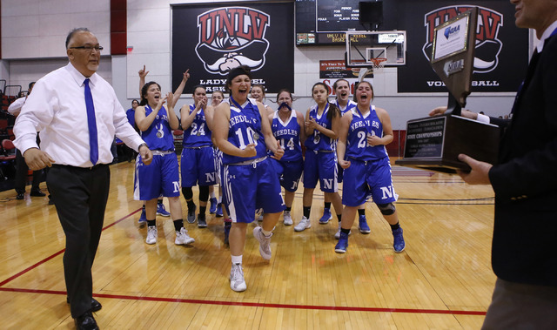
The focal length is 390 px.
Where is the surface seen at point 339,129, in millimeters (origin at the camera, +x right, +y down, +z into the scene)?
(715, -416, 4512)

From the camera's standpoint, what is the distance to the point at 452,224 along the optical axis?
5.54 meters

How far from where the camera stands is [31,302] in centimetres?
315

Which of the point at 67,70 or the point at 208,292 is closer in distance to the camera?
the point at 67,70

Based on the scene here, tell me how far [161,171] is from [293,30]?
12.0 m

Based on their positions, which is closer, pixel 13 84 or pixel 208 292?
pixel 208 292

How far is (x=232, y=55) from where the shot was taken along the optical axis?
15586 mm

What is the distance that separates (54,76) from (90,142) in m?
0.51

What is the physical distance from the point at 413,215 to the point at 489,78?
37.3 feet

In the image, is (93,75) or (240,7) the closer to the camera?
(93,75)

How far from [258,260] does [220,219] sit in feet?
6.55

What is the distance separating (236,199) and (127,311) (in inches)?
48.6

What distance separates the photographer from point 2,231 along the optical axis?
5289 millimetres

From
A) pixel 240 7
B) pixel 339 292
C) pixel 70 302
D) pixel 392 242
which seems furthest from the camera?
pixel 240 7

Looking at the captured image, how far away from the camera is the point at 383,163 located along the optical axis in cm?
430

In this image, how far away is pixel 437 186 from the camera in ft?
29.6

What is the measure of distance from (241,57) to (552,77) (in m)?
15.1

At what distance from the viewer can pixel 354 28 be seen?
46.9 ft

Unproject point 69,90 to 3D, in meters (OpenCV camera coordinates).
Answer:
(-1.46, -0.51, 2.70)

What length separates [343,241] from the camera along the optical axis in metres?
4.48

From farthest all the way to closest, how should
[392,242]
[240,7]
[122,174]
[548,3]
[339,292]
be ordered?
[240,7] → [122,174] → [392,242] → [339,292] → [548,3]

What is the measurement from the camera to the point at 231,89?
3.66m

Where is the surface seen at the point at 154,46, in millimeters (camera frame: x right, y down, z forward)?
(-5016, -4788, 15664)
